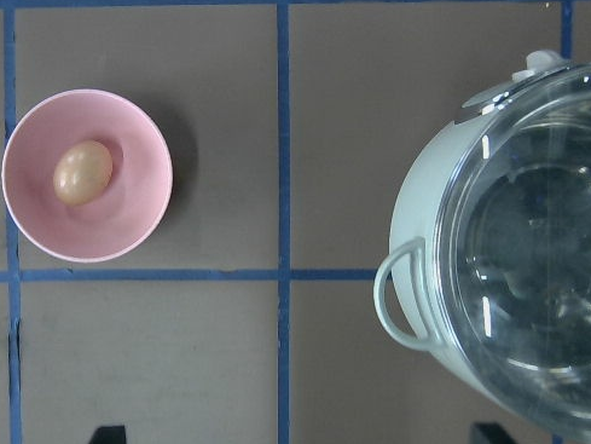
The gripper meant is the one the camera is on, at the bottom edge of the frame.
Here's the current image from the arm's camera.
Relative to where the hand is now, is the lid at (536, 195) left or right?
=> right
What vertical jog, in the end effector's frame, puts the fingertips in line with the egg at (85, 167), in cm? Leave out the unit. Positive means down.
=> -8.2
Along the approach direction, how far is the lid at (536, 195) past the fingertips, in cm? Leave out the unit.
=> 28.7
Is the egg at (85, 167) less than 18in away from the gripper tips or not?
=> Yes.
